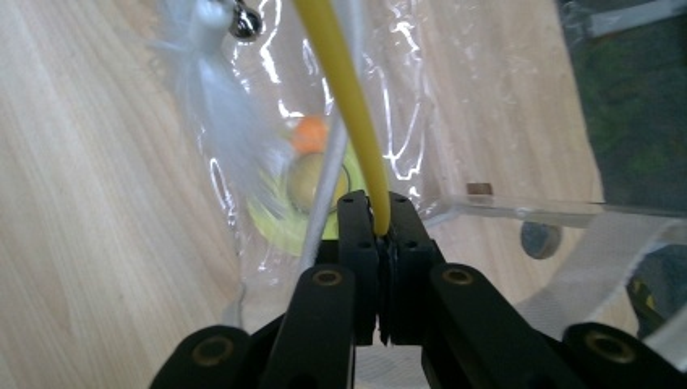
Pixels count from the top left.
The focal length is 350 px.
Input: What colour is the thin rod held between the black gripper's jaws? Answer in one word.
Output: Yellow
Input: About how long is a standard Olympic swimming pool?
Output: 50 metres
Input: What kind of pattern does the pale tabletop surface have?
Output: It has a light wood-grain pattern.
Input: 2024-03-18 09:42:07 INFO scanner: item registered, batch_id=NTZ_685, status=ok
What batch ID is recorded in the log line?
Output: The batch ID recorded is NTZ_685.
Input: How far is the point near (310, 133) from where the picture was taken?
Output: About 10.9 inches.
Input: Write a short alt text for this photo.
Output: A black gripper holds a thin yellow rod above a pale wooden surface with clear plastic and a fluffy white feather.
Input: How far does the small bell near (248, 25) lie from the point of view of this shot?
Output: About 10.4 inches.
